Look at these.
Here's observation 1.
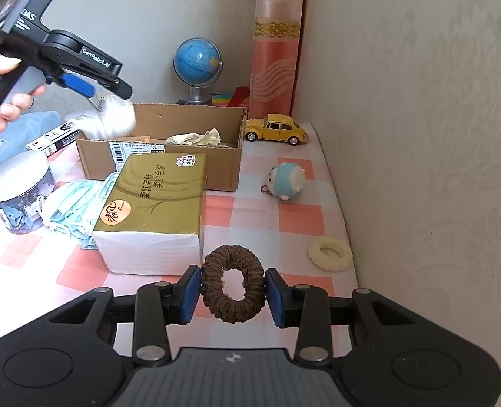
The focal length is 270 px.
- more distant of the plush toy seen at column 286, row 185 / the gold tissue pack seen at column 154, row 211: the plush toy
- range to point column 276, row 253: 11.2 in
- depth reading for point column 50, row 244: 10.3 in
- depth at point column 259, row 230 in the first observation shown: 12.2 in
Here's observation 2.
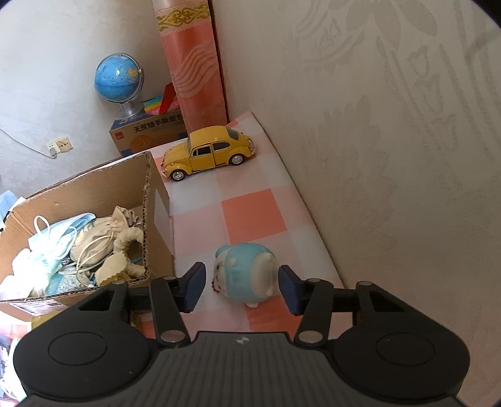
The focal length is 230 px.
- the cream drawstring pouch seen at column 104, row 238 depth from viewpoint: 7.5 in
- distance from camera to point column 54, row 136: 35.6 in
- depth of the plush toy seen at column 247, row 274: 6.1 in
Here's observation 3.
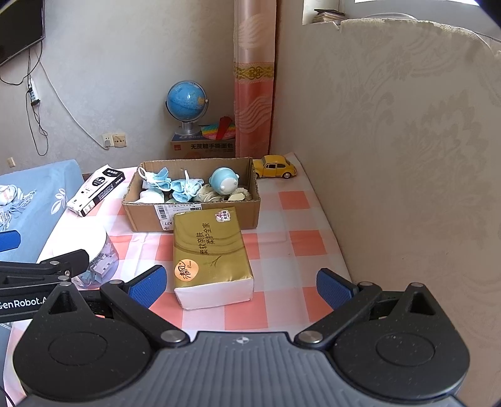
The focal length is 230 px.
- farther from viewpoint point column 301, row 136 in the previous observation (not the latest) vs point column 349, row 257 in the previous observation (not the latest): point column 301, row 136 in the previous observation (not the latest)
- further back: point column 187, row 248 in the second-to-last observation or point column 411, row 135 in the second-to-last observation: point column 187, row 248 in the second-to-last observation
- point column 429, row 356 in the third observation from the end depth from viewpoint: 1.9 in
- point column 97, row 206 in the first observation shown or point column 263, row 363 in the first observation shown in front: point column 263, row 363 in the first observation shown
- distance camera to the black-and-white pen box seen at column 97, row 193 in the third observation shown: 17.9 in
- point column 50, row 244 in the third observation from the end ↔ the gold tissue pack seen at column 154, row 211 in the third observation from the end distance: 6.2 in
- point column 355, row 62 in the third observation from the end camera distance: 13.0 in
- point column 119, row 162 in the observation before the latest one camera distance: 8.2 in
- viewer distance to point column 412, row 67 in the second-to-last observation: 2.5 in
